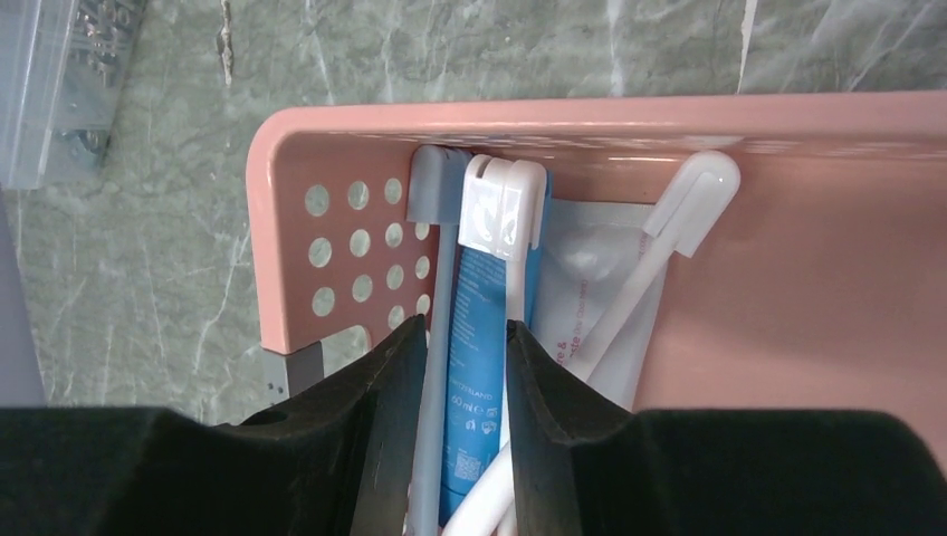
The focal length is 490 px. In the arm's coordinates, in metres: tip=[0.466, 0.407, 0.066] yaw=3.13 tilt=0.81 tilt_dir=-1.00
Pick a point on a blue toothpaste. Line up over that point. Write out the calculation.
Blue toothpaste: pixel (478, 318)
Going straight down, the gripper lands at: (495, 309)
Error right in the picture ≈ -0.007 m
Error up in the picture ≈ -0.004 m
Picture right, in the arm's axes = (cos(yaw), sin(yaw)) = (cos(3.13), sin(3.13)) = (-1.000, 0.012)
Picture up, in the arm's axes = (-sin(yaw), cos(yaw)) = (-0.012, -1.000)
Move = error right * picture right + error up * picture up = -0.007 * (-1.000, 0.012) + (-0.004) * (-0.012, -1.000) = (0.007, 0.004) m
Target = tip + move = (0.466, 0.407) + (0.007, 0.004) = (0.473, 0.411) m
Length of the move = sqrt(0.007^2 + 0.004^2) = 0.008 m
Already lined up (within 0.02 m)? 0.008 < 0.02, so yes
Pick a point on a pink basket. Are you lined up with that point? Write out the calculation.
Pink basket: pixel (803, 313)
Going straight down, the gripper lands at: (495, 309)
Error right in the picture ≈ 0.090 m
Error up in the picture ≈ 0.006 m
Picture right, in the arm's axes = (cos(yaw), sin(yaw)) = (cos(3.13), sin(3.13)) = (-1.000, 0.012)
Picture up, in the arm's axes = (-sin(yaw), cos(yaw)) = (-0.012, -1.000)
Move = error right * picture right + error up * picture up = 0.090 * (-1.000, 0.012) + 0.006 * (-0.012, -1.000) = (-0.090, -0.005) m
Target = tip + move = (0.466, 0.407) + (-0.090, -0.005) = (0.376, 0.402) m
Length of the move = sqrt((-0.090)^2 + (-0.005)^2) = 0.090 m
Lined up (within 0.02 m)? 0.090 >= 0.02, so no
